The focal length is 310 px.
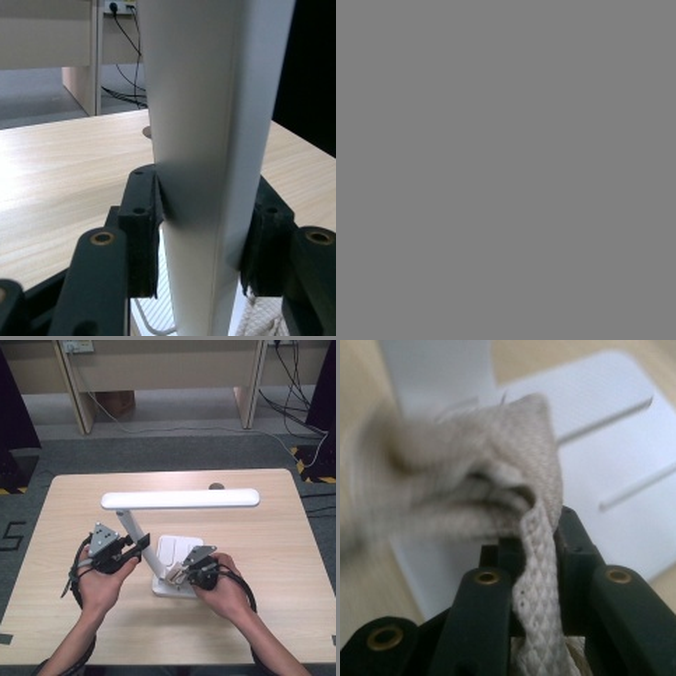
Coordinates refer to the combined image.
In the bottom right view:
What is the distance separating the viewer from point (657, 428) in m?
0.176

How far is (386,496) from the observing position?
0.378 ft

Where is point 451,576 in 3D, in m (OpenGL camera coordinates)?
(-0.023, -0.028, -0.125)

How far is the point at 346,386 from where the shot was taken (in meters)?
0.169

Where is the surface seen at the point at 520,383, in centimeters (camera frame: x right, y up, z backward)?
(0.8, 7.7, -18.5)

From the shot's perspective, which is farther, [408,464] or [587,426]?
[587,426]

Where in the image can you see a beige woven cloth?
(491, 480)

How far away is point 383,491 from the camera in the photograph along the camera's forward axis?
0.117m

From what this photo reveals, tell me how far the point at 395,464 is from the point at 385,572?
1.90 inches

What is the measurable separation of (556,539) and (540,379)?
0.135 meters

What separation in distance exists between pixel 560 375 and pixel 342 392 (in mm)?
128

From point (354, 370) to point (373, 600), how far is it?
0.131 metres

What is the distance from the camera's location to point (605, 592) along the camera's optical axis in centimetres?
6.6

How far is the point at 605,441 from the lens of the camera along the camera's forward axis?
16.6 centimetres

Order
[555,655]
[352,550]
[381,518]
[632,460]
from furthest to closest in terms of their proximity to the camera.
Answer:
1. [632,460]
2. [352,550]
3. [381,518]
4. [555,655]

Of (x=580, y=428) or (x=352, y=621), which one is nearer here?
(x=352, y=621)

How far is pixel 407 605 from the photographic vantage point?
0.123 metres

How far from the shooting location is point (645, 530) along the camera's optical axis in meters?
0.148
